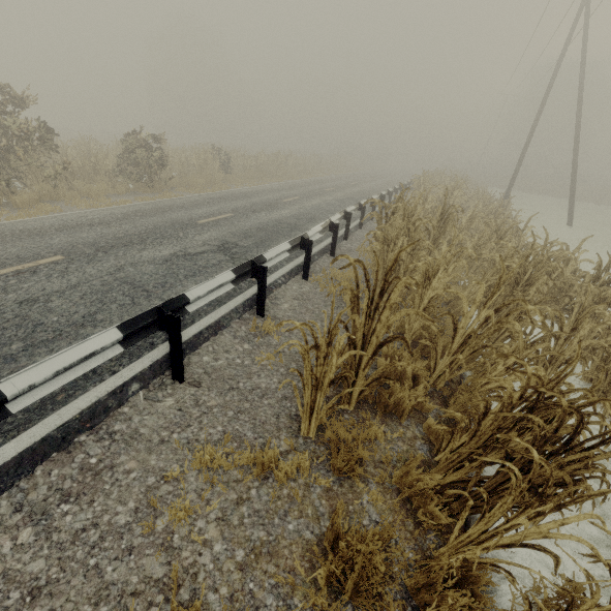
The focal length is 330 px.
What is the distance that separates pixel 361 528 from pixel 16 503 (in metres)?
2.71

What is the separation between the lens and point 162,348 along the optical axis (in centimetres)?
425

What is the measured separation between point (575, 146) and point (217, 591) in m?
25.4

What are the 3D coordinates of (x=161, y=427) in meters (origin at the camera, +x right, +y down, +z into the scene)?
(-1.47, 1.25, 3.32)

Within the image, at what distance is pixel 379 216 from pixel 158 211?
731 centimetres

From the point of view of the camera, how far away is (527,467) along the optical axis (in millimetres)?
2614

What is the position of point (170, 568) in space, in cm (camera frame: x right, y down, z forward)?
(-95, 184, 227)

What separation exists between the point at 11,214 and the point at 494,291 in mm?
12399

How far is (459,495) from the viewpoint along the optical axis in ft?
10.3

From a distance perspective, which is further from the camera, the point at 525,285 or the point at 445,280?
the point at 525,285

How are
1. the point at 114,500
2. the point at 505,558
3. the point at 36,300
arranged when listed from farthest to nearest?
1. the point at 36,300
2. the point at 505,558
3. the point at 114,500

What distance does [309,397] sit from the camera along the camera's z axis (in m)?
3.22

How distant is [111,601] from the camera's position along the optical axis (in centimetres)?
206

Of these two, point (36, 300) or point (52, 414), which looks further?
point (36, 300)

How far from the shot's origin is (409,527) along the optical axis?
9.10 feet

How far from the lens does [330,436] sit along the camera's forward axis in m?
2.91

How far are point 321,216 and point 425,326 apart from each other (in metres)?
8.23

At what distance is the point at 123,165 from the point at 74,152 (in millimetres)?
4166

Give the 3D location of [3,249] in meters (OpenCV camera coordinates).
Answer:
(-5.93, -1.09, 6.31)

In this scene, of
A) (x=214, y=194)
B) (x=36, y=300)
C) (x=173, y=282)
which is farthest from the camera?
(x=214, y=194)

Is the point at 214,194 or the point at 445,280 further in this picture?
the point at 214,194
